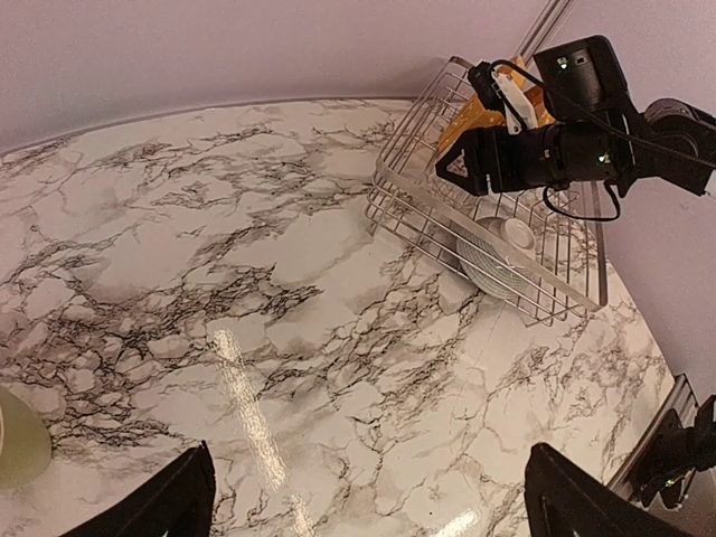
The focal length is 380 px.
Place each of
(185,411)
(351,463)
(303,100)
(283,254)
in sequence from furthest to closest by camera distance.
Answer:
(303,100), (283,254), (351,463), (185,411)

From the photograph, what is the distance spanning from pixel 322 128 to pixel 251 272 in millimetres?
269

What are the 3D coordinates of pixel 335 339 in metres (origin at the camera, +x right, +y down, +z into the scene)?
(-0.030, 0.063, 0.368)

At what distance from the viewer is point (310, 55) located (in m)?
0.502

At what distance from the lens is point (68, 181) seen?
13.76 inches

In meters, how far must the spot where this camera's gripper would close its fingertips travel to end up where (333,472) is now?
0.243

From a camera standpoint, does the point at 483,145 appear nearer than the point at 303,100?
Yes

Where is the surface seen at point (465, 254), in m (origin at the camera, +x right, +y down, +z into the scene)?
(0.117, -0.025, 0.429)

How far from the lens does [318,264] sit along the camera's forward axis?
0.405 metres

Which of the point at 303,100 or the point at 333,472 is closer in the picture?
the point at 333,472

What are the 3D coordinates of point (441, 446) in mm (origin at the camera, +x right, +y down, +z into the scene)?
(76, 170, 344)

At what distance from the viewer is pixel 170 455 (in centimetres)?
26.4

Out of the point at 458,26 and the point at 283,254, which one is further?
the point at 458,26

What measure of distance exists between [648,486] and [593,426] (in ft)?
0.502

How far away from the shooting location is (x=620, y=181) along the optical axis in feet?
0.874

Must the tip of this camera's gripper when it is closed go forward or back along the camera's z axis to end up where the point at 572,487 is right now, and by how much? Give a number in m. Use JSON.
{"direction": "back", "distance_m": 0.026}

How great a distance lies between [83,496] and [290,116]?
1.739 feet

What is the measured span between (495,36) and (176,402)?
788 mm

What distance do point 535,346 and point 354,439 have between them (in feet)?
0.882

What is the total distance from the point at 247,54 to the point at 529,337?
1.786 feet

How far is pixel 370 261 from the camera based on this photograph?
43.1 centimetres

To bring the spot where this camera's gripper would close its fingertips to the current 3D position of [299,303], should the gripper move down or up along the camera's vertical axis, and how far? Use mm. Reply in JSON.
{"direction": "up", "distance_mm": 25}

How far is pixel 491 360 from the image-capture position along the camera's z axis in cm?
41.6

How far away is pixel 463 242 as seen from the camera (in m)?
0.431

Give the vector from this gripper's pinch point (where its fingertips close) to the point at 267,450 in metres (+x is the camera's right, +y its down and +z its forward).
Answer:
(-0.085, 0.097, 0.202)

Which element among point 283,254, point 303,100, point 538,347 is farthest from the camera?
point 303,100

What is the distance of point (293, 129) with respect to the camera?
1.662ft
